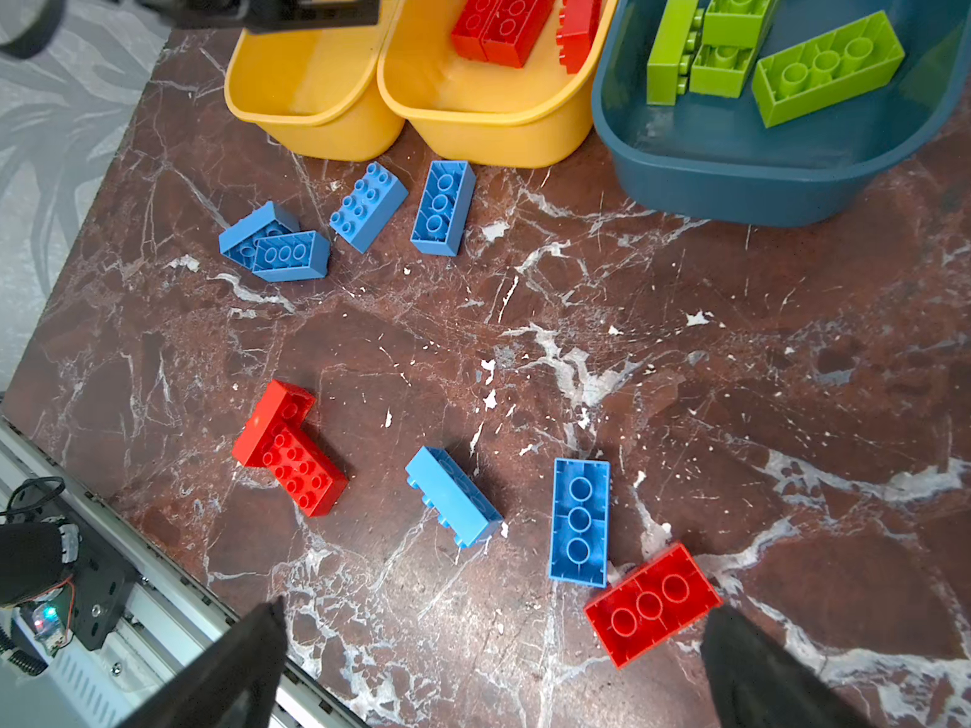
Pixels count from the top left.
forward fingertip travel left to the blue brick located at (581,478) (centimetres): 14
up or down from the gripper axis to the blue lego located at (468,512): down
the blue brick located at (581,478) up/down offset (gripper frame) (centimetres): down 7
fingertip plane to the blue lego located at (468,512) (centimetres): 14
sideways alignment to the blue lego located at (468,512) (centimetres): left 1
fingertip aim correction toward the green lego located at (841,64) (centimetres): right 21; up 13
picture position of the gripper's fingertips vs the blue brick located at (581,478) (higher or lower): lower
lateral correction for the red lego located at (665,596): right
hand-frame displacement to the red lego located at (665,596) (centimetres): right 10; down 11; forward 9
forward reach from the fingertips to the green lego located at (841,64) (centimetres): 23
